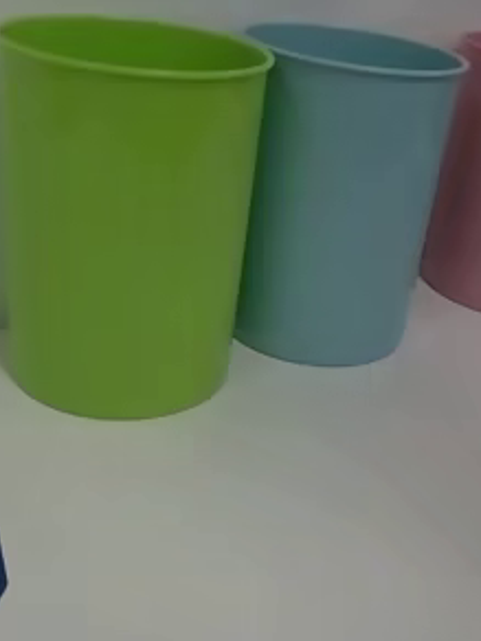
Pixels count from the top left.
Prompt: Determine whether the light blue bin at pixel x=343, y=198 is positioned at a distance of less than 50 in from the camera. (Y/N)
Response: Y

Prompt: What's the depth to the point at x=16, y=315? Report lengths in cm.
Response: The camera is 52.6 cm from the point at x=16, y=315.

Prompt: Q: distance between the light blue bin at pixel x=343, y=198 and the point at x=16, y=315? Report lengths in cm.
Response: Close to 20.9 cm.

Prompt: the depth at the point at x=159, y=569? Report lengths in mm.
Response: Approximately 424 mm.

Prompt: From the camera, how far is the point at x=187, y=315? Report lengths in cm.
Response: Roughly 51.0 cm from the viewpoint.

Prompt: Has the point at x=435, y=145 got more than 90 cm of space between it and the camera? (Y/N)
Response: N

